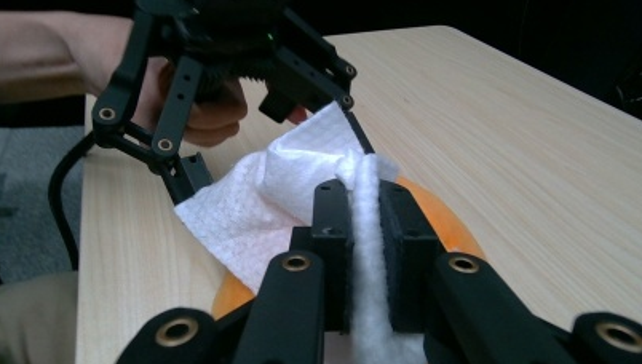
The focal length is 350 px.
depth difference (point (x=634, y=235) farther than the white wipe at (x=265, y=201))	16.6 cm
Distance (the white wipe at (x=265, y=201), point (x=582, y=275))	25.2 cm
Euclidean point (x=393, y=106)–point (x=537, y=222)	20.3 cm
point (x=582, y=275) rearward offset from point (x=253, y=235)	13.5 cm
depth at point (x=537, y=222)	28.3 cm
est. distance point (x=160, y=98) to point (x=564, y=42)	159.1 cm
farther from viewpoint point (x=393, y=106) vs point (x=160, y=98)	point (x=393, y=106)
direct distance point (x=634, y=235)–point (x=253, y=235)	32.5 cm
